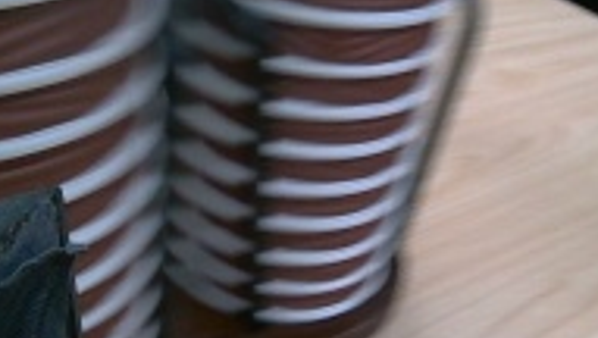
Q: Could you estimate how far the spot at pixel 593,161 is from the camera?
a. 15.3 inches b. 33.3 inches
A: a
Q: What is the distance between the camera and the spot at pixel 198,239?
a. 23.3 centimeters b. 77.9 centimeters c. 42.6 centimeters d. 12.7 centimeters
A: a
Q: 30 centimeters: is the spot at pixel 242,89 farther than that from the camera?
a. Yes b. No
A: b
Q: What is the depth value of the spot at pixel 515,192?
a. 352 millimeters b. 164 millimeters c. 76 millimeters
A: a
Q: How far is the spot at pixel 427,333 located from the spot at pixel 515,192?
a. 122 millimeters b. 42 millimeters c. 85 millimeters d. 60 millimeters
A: a
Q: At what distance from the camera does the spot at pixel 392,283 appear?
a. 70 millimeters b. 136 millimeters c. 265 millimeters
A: c
